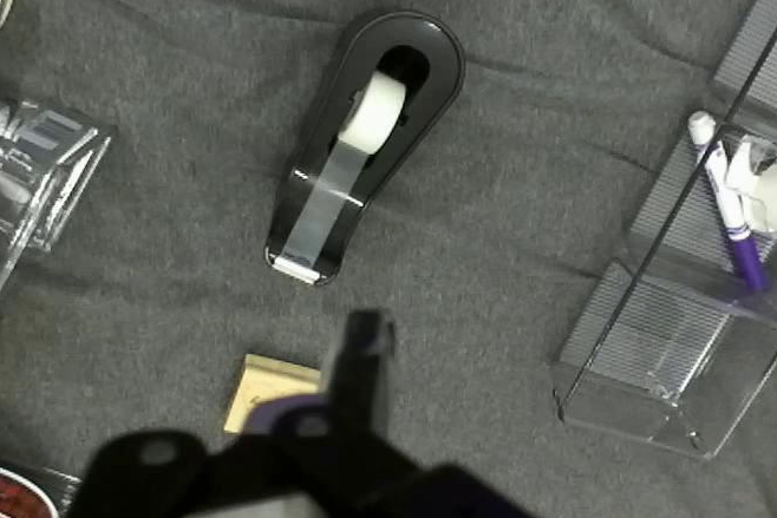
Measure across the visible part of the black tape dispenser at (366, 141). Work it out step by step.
Real span ~ 16.2 cm
Edge pixels: (306, 282), (421, 15)
Span in the image = sqrt((421 - 306)**2 + (282 - 15)**2) = 291 px
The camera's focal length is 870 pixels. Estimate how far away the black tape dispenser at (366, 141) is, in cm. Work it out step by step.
Depth = focal length * real span / span in the image = 870 * 16.2 / 291 = 48.4 cm
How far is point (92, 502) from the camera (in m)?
0.10
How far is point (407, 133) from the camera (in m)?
0.48
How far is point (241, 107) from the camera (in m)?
0.51
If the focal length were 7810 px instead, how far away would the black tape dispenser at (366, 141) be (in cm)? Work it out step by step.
Depth = focal length * real span / span in the image = 7810 * 16.2 / 291 = 434.8 cm
